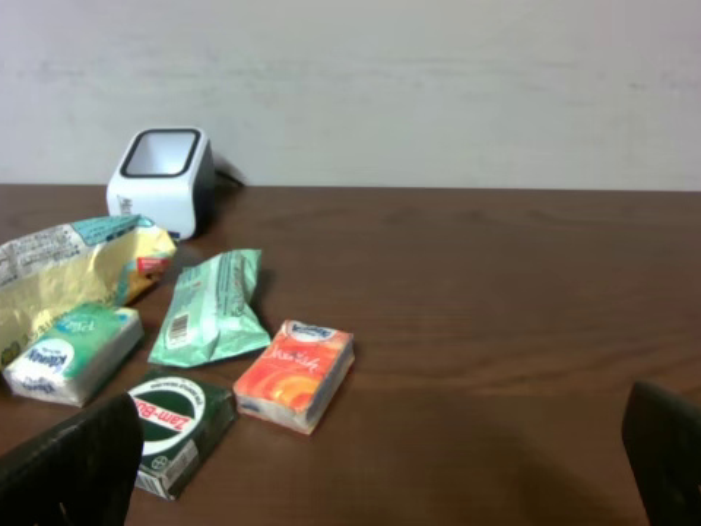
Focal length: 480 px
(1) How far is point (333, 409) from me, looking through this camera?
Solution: 305 millimetres.
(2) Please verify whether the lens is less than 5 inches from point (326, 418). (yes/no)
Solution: No.
